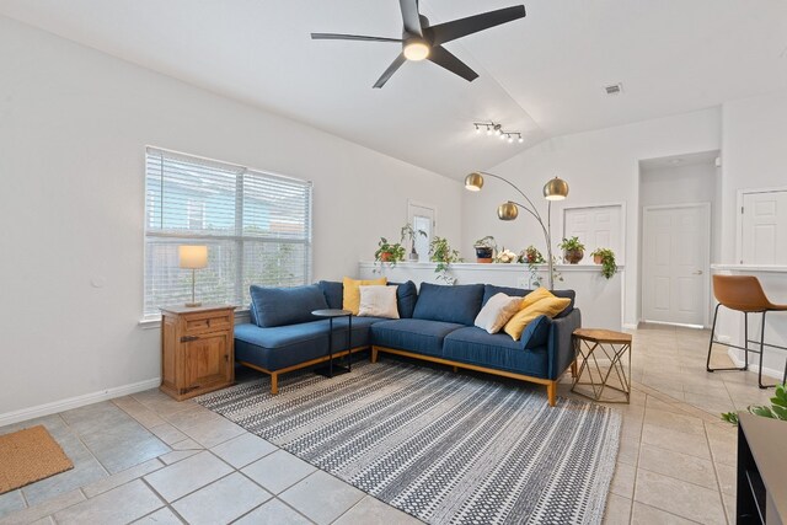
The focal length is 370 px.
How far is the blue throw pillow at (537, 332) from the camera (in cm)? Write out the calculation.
Edge pixels: (538, 316), (538, 348)
Actual size ≈ 25.1 cm
Size in the image = 348 - 316 = 32 px
Distance = focal length * actual size / size in the image = 370 * 25.1 / 32 = 290.2 cm
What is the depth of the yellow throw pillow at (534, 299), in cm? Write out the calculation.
Edge pixels: (519, 308), (553, 293)
Actual size ≈ 34.1 cm
Size in the image = sqrt((553 - 519)^2 + (308 - 293)^2) = 37 px
Distance = focal length * actual size / size in the image = 370 * 34.1 / 37 = 341.0 cm
